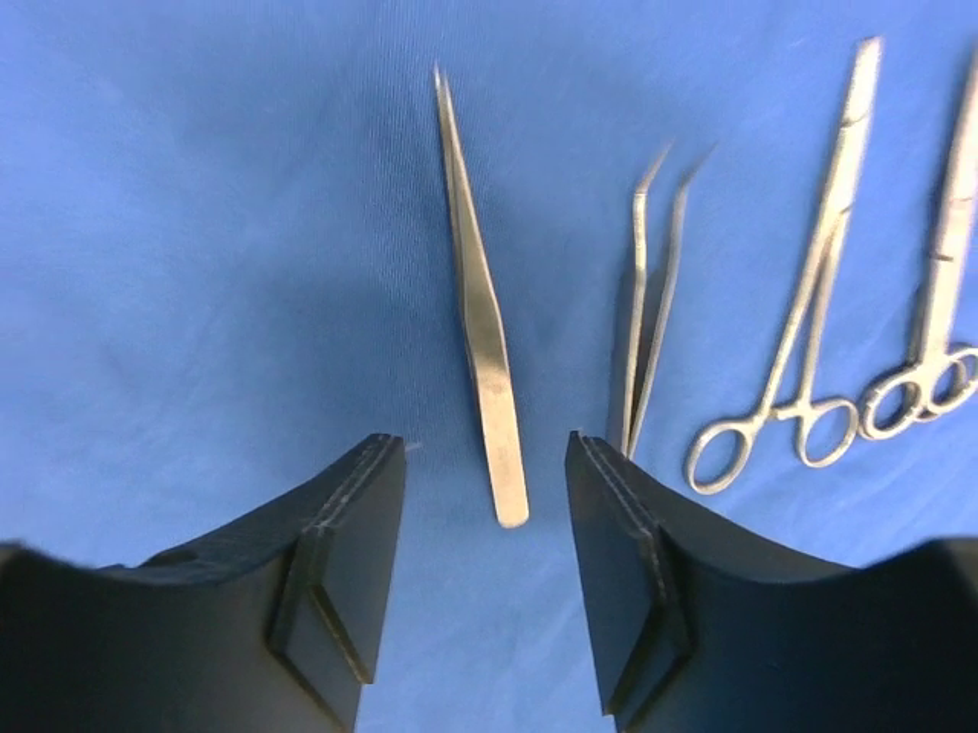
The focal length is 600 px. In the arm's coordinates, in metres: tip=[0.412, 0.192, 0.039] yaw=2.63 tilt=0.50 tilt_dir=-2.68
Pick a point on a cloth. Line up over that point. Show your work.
Cloth: at (214, 229)
Where the gripper would land: (456, 406)
Error right in the image ≈ -0.051 m
Error up in the image ≈ 0.053 m
Image right, in the arm's axes = (cos(yaw), sin(yaw)) = (cos(2.63), sin(2.63)) = (-0.872, 0.490)
Image up, in the arm's axes = (-sin(yaw), cos(yaw)) = (-0.490, -0.872)
Move = error right × image right + error up × image up = -0.051 × (-0.872, 0.490) + 0.053 × (-0.490, -0.872) = (0.019, -0.071) m
New position = tip + move = (0.412, 0.192) + (0.019, -0.071) = (0.431, 0.121) m
Length of the move = √(0.019² + (-0.071)²) = 0.073 m
Lined up already (within 0.02 m)? 0.073 ≥ 0.02, so no
